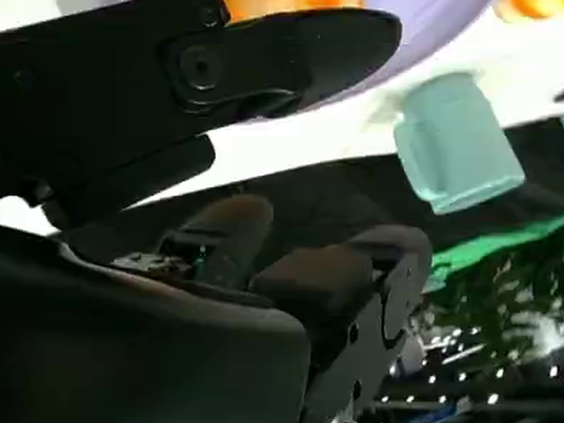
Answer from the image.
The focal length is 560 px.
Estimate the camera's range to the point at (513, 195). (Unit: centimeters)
95.1 centimeters
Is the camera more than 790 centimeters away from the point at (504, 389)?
no
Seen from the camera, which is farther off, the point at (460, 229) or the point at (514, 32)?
the point at (460, 229)
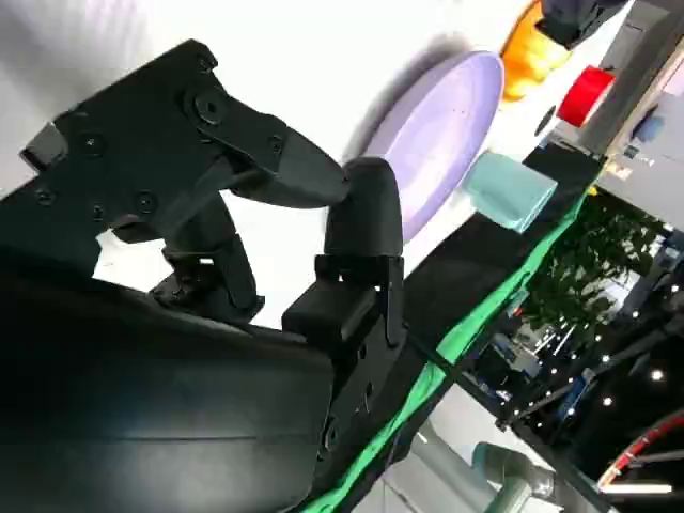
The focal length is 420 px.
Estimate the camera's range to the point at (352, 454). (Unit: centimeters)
89.3 centimeters
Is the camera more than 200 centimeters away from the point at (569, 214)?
no
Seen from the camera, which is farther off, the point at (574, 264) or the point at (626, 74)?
the point at (574, 264)
